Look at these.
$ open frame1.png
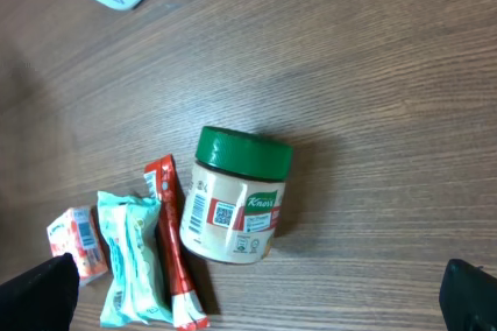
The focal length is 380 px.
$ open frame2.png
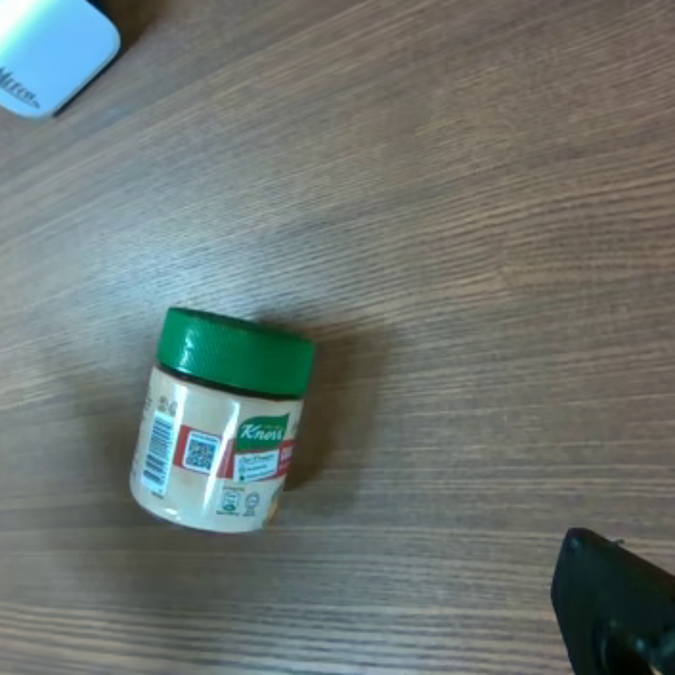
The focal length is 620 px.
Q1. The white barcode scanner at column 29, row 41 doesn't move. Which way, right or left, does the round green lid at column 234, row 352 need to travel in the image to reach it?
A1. left

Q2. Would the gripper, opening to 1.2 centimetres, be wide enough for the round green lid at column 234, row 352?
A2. no

